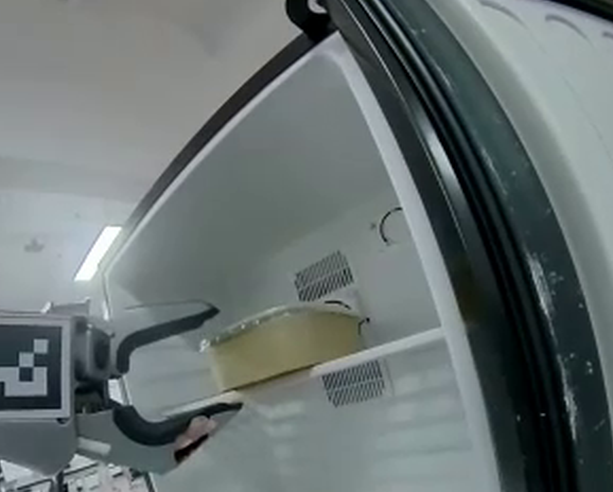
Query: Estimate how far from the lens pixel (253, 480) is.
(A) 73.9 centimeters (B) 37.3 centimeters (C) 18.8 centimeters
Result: B
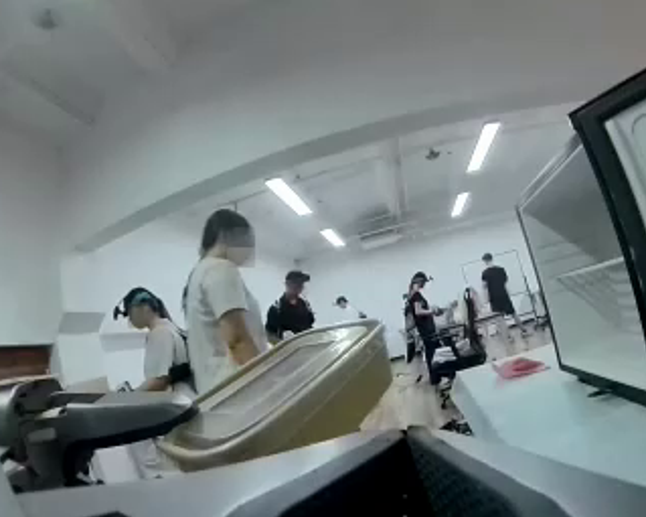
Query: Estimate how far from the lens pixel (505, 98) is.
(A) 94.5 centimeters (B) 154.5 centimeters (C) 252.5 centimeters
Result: B
